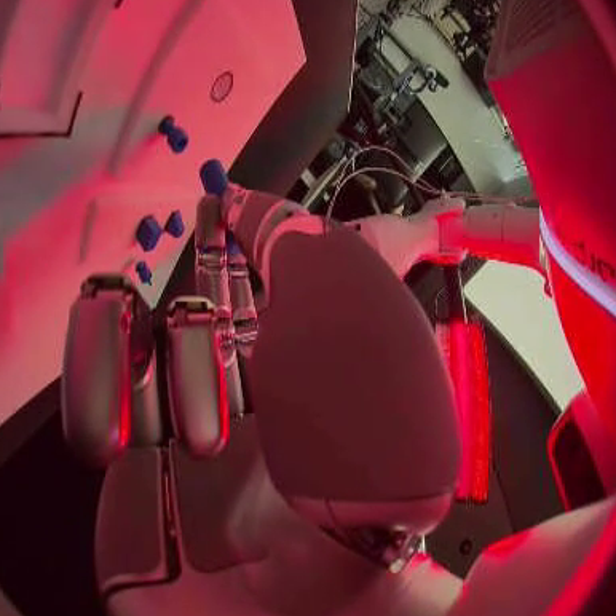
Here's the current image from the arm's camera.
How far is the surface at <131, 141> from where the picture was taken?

Roughly 8.6 centimeters

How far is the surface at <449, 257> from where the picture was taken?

Roughly 43.9 centimeters

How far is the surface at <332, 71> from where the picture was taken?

Roughly 25.4 centimeters

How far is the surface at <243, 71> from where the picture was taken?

Roughly 12.5 centimeters

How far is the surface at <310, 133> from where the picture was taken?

Roughly 40.3 centimeters

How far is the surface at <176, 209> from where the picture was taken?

Roughly 18.8 centimeters

